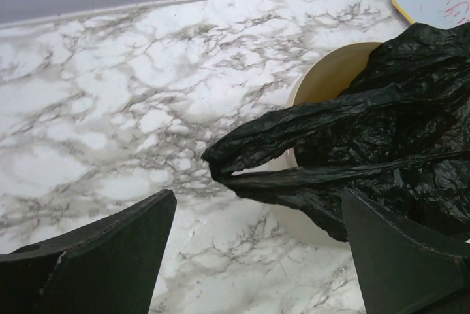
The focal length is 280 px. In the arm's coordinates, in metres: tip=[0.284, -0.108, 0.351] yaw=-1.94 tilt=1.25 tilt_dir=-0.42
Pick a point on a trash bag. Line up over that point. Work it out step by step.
Trash bag: at (400, 142)
Spot straight below the gripper: (233, 247)
Offset right in the image ≈ 0.145 m
Offset up in the image ≈ 0.077 m
Image right, in the arm's axes = (cos(yaw), sin(yaw)) = (cos(-1.94), sin(-1.94)) = (-0.361, -0.933)
Image up, in the arm's axes = (-sin(yaw), cos(yaw)) = (0.933, -0.361)
Move = offset right · image right + offset up · image up = 0.145 · (-0.361, -0.933) + 0.077 · (0.933, -0.361) = (0.019, -0.163) m
Goal = tip + move = (0.284, -0.108) + (0.019, -0.163) = (0.303, -0.271) m
Distance to move = √(0.019² + (-0.163)²) = 0.164 m
Lined up before moving (within 0.02 m)? 0.164 ≥ 0.02, so no
